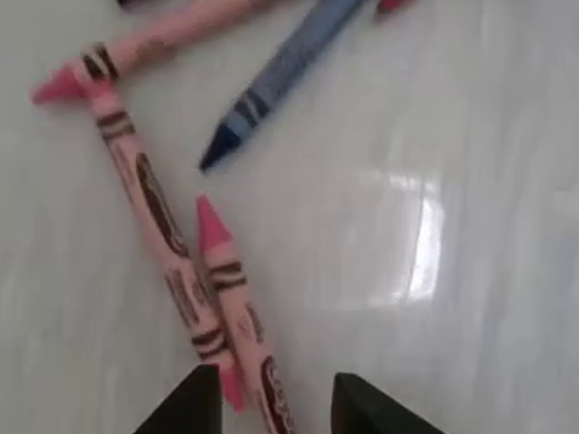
**After a 2 inches push forward along its pointing axis, is the end effector still shy of the pink crayon @ (x=255, y=365)?**
no

**What's the sideways correction so the jaws line up with the pink crayon @ (x=255, y=365)?**
left 0.1 inches

